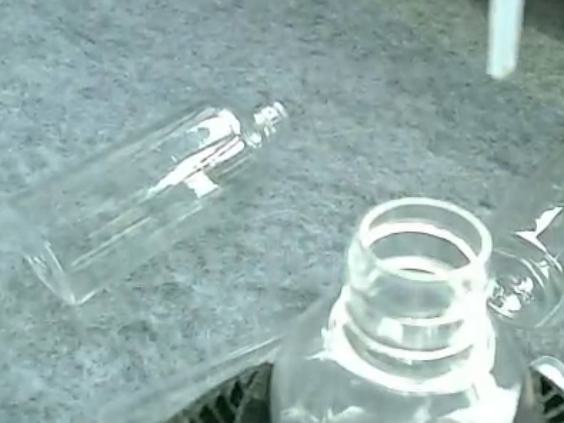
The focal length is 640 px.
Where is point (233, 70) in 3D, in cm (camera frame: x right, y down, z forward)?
(-2.4, -6.9, 32.8)

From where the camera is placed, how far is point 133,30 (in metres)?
0.35

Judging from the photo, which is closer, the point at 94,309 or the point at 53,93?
the point at 94,309

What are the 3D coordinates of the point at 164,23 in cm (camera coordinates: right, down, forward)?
(-6.1, -9.8, 35.5)

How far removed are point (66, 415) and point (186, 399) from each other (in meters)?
0.04

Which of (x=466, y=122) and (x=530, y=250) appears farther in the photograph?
(x=466, y=122)

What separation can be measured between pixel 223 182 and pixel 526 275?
12.7 centimetres

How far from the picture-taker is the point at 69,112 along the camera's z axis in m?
0.30

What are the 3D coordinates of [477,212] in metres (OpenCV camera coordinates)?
(0.081, 0.000, 0.260)

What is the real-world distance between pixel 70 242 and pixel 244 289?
0.07m

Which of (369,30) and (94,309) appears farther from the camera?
(369,30)

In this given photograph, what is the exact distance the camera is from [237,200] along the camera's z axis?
0.27 metres

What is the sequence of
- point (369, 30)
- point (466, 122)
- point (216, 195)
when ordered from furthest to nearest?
point (369, 30)
point (466, 122)
point (216, 195)

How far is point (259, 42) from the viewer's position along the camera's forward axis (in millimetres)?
345

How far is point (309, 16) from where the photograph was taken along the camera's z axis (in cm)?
36.4

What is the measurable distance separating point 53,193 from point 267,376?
0.554 ft

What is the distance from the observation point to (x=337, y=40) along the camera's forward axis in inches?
13.66

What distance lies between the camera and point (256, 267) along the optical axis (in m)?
0.24

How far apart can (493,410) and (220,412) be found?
49 millimetres

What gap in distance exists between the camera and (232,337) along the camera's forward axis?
0.22 m

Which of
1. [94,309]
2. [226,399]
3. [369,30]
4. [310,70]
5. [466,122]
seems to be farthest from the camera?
[369,30]

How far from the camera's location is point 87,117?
30.0 centimetres

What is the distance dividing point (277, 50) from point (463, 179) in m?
0.12
